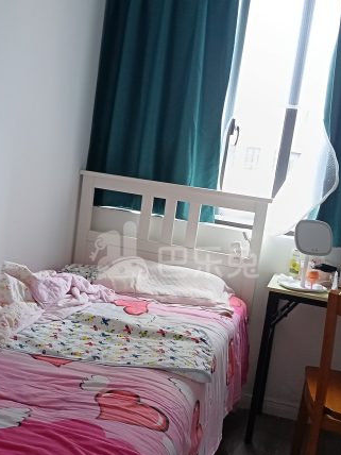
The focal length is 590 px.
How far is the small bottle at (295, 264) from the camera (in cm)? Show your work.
Edge pixels: (296, 249), (293, 275)
True span ≈ 12.8 cm
Span in pixels = sqrt((296 - 293)^2 + (275 - 249)^2) = 26 px
Distance = focal length * true span / span in pixels = 590 * 12.8 / 26 = 290.5 cm
